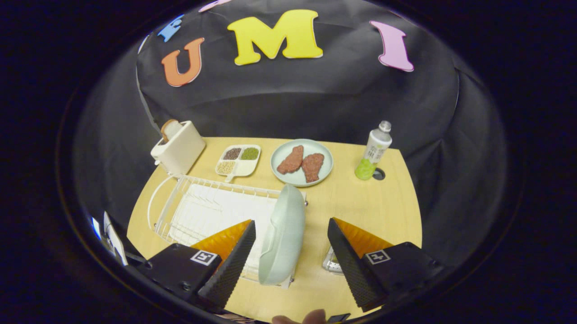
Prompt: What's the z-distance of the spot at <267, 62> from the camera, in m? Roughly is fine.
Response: Roughly 0.40 m from the viewpoint.

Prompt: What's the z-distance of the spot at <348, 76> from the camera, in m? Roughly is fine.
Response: Roughly 0.42 m from the viewpoint.

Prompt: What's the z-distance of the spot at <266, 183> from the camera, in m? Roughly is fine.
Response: Roughly 0.45 m from the viewpoint.

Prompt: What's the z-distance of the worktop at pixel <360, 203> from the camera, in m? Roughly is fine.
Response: Roughly 0.38 m from the viewpoint.

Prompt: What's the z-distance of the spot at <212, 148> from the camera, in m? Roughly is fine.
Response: Roughly 0.60 m from the viewpoint.

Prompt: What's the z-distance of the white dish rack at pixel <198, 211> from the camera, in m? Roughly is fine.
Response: Roughly 0.36 m from the viewpoint.

